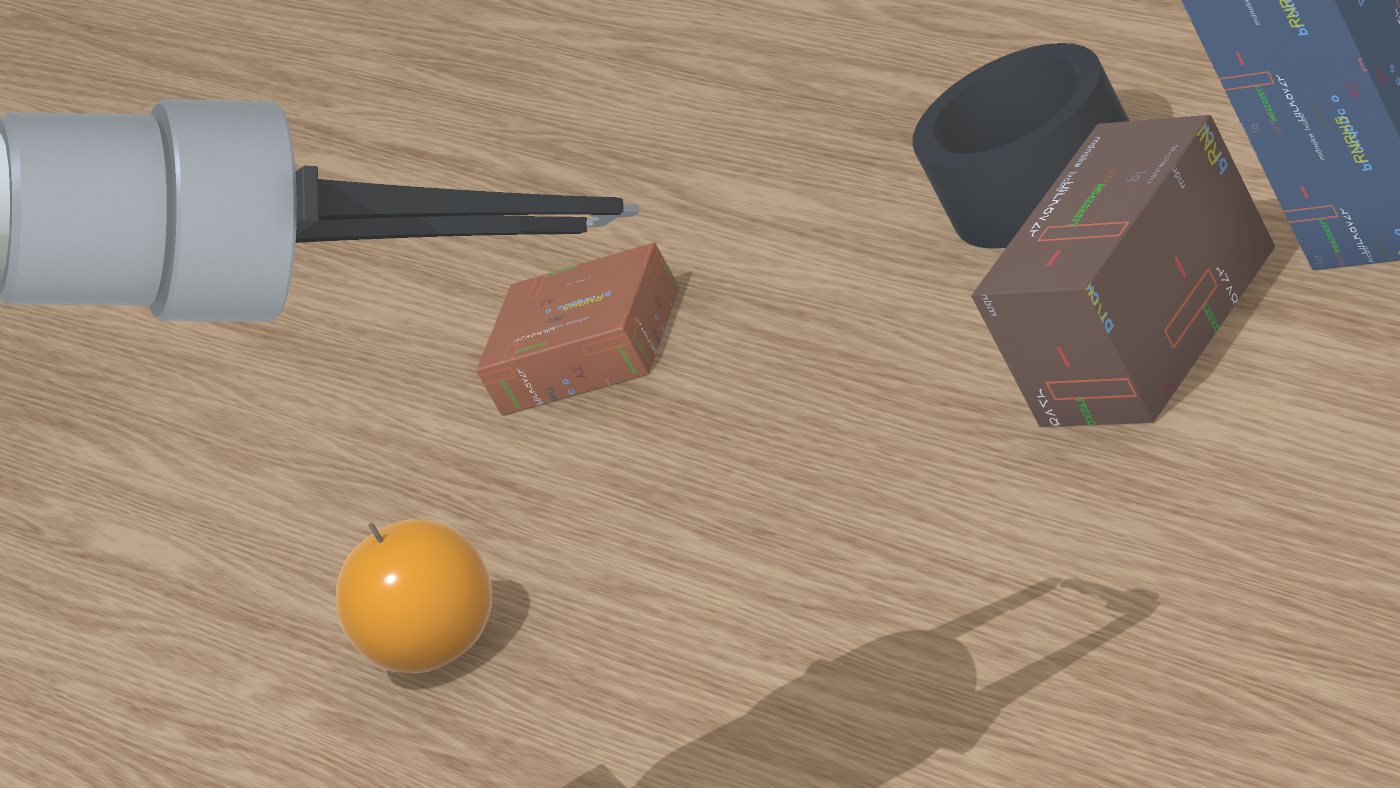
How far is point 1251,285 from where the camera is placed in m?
2.513

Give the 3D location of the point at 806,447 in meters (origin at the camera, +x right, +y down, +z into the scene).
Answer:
(0.049, 0.024, 2.575)

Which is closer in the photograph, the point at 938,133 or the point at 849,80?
the point at 938,133

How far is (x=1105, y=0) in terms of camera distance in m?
2.801

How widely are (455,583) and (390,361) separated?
32.4cm

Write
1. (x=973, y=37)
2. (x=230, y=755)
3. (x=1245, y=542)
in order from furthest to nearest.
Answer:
1. (x=973, y=37)
2. (x=230, y=755)
3. (x=1245, y=542)

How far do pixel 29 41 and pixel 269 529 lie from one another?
0.729m

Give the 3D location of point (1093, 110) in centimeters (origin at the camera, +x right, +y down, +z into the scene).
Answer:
(18.3, -13.2, 262.2)

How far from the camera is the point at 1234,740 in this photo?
7.331ft

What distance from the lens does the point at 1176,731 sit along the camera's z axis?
2.258 metres

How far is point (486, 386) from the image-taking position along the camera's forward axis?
2.723 metres

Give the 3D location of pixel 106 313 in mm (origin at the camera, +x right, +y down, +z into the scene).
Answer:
(-319, -43, 3031)

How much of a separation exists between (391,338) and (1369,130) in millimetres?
620

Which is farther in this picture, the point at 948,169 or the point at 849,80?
the point at 849,80

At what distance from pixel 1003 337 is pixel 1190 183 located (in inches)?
4.26

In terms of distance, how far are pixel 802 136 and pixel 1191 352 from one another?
0.404 meters

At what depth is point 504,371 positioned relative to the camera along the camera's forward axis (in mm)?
2715

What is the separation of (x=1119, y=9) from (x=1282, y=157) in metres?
0.338

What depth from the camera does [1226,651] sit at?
2288 millimetres

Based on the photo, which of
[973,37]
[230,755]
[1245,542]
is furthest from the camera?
[973,37]

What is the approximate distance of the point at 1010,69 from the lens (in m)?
2.684

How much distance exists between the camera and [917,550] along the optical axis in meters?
2.459

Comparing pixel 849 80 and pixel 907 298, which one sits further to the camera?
pixel 849 80
